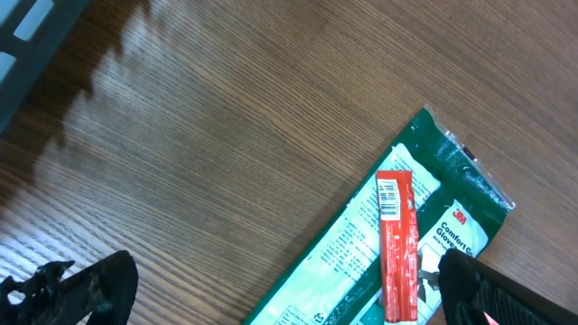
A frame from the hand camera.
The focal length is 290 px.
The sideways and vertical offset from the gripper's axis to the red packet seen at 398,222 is 9 cm to the right and 7 cm down.
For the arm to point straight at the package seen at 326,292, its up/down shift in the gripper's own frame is 12 cm down.
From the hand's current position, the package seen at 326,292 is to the right.
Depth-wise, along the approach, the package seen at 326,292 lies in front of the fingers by 9 cm.
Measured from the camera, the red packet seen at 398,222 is 23 cm away.
